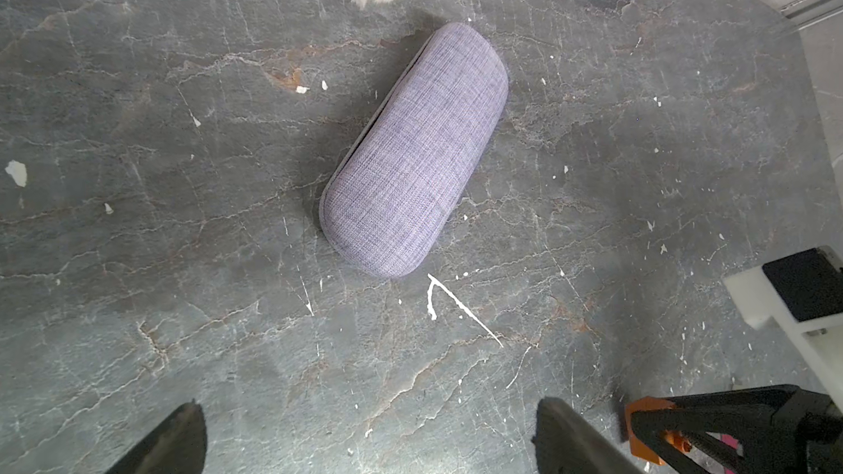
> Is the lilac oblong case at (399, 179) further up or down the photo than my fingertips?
up
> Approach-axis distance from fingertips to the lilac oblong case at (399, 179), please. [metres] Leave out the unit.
0.11
